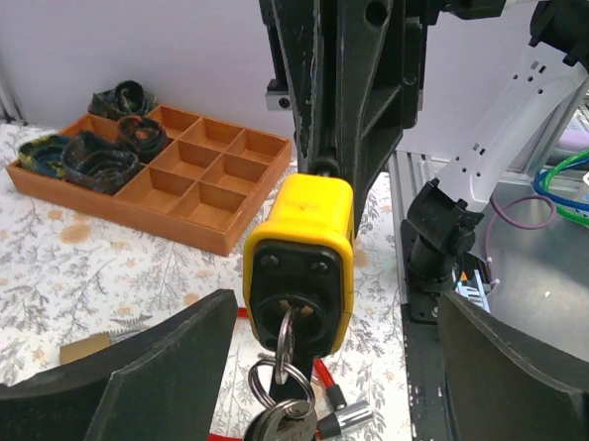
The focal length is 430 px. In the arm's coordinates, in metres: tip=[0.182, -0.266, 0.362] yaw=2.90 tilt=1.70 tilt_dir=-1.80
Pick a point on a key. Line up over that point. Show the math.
Key: pixel (283, 438)
Going straight down, the gripper lands at: (335, 296)
Error right in the image ≈ -0.012 m
Error up in the image ≈ -0.059 m
Image right, in the arm's axes = (cos(yaw), sin(yaw)) = (cos(2.90), sin(2.90)) = (-0.971, 0.239)
Image up, in the arm's axes = (-sin(yaw), cos(yaw)) = (-0.239, -0.971)
Move = error right × image right + error up × image up = -0.012 × (-0.971, 0.239) + (-0.059) × (-0.239, -0.971) = (0.026, 0.054) m
New position = tip + move = (0.182, -0.266) + (0.026, 0.054) = (0.208, -0.212) m
Distance to move = √(0.026² + 0.054²) = 0.060 m
Lined up before moving (within 0.02 m)? 0.060 ≥ 0.02, so no
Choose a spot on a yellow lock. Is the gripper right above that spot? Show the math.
Yellow lock: pixel (297, 248)
Going straight down, the gripper lands at: (335, 296)
Error right in the image ≈ -0.013 m
Error up in the image ≈ -0.022 m, after correcting for the viewing angle (in raw pixels, the point is above the landing spot)
Image right, in the arm's axes = (cos(yaw), sin(yaw)) = (cos(2.90), sin(2.90)) = (-0.971, 0.239)
Image up, in the arm's axes = (-sin(yaw), cos(yaw)) = (-0.239, -0.971)
Move = error right × image right + error up × image up = -0.013 × (-0.971, 0.239) + (-0.022) × (-0.239, -0.971) = (0.018, 0.018) m
New position = tip + move = (0.182, -0.266) + (0.018, 0.018) = (0.200, -0.248) m
Distance to move = √(0.018² + 0.018²) = 0.025 m
Lined up (within 0.02 m)? 0.025 ≥ 0.02, so no
